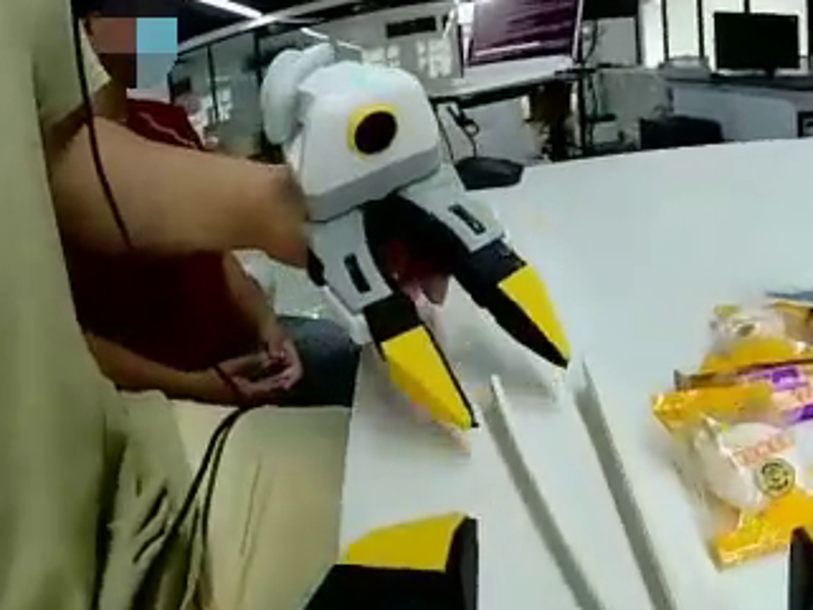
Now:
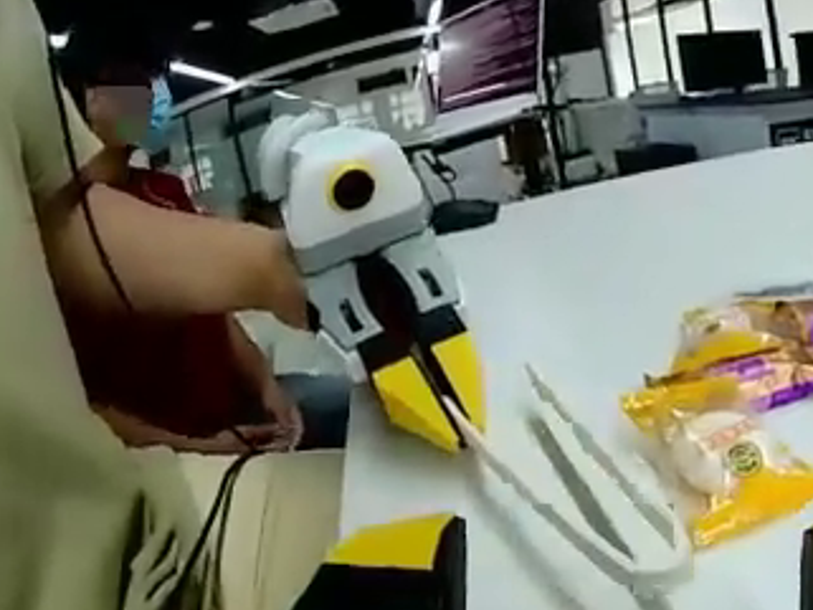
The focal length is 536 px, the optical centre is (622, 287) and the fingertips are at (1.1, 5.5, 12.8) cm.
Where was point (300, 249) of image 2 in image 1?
[310, 195]
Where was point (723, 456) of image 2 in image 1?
[755, 473]
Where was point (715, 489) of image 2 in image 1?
[745, 506]
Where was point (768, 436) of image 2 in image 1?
[800, 454]
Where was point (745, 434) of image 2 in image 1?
[779, 451]
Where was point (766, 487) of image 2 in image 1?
[795, 507]
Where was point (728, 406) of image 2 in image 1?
[761, 417]
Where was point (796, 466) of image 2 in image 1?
out of view
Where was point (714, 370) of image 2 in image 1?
[747, 376]
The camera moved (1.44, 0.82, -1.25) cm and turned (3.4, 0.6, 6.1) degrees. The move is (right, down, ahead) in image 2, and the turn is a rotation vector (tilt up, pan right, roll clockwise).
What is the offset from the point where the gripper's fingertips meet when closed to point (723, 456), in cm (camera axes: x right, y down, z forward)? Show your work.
Same point in image 1: (755, 473)
Lens distortion: too large to triangulate
Depth ≈ 17.5 cm
Right of the camera ≈ 3.4 cm
Down from the camera ≈ 5.8 cm
From the fingertips = (right, down, depth) - fingertips = (3.4, 5.8, 17.5) - (1.1, 5.5, 12.8) = (2.3, 0.3, 4.7) cm
Between the fingers? no
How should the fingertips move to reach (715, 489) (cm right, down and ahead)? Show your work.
Same point in image 1: (745, 506)
Lens distortion: too large to triangulate
Depth ≈ 16.9 cm
Right of the camera ≈ 3.1 cm
Down from the camera ≈ 6.8 cm
From the fingertips = (right, down, depth) - fingertips = (3.1, 6.8, 16.9) - (1.1, 5.5, 12.8) = (2.0, 1.3, 4.1) cm
Between the fingers? no
